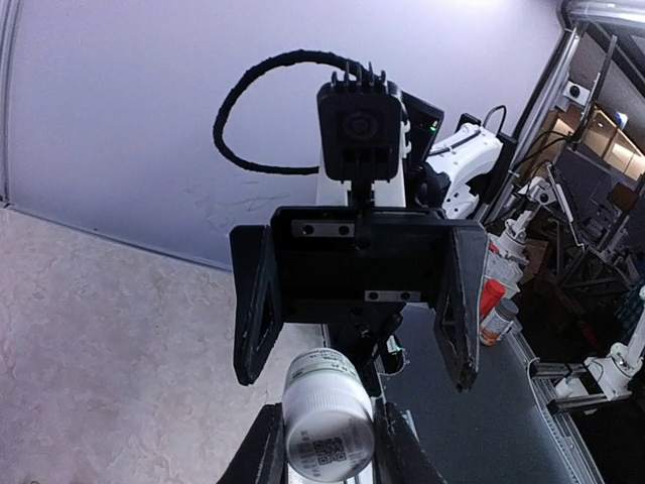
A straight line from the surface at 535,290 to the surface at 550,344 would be 21.4 in long.
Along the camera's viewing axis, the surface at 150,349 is 17.2 in out.
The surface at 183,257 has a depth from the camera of 26.6 in.
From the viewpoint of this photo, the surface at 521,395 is 24.7 in away.
